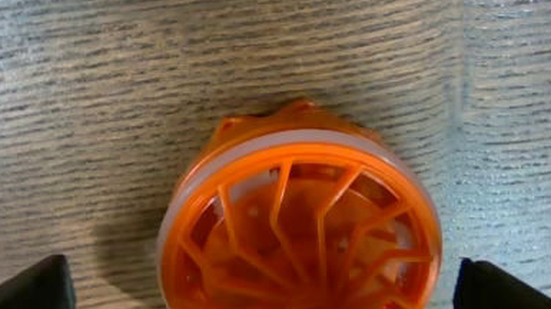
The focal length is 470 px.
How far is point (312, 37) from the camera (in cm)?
9.5
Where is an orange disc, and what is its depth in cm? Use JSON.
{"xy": [301, 241], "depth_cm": 8.0}
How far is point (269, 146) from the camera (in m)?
0.078
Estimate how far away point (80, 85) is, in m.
0.094
